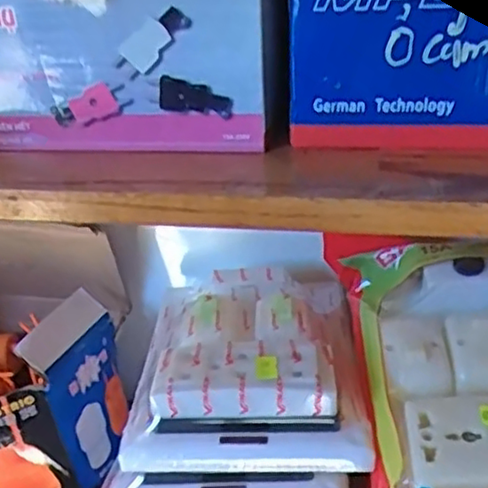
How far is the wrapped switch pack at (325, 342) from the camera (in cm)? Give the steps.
Endpoints: (118, 453), (375, 453)
Actual size ≈ 16.4 cm
Size in pixels = 375 - 118 = 257 px
Focal length ≈ 670 px
Depth = focal length · actual size / size in pixels = 670 · 16.4 / 257 = 42.8 cm
